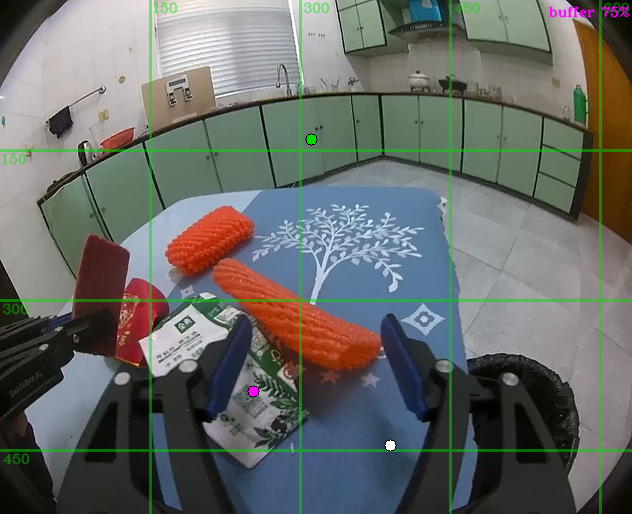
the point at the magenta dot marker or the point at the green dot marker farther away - the point at the green dot marker
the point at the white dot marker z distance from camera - 10.3cm
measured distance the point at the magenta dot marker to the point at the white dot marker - 8.5cm
